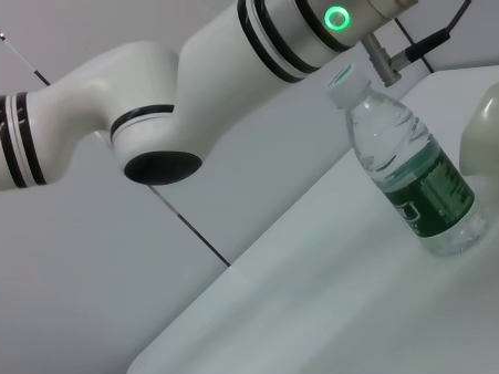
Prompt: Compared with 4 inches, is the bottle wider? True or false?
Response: false

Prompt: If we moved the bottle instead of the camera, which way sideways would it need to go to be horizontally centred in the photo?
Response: left

